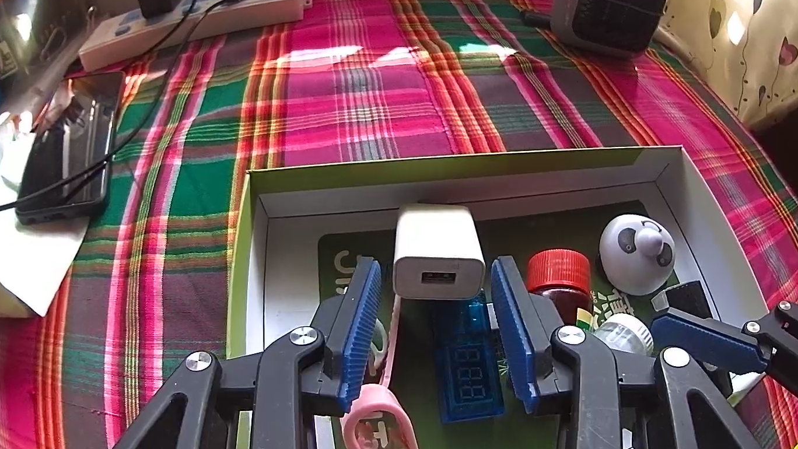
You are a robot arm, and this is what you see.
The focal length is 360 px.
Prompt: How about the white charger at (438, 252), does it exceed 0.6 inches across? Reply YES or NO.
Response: YES.

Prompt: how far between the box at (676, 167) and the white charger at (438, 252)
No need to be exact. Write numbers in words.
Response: Seven inches.

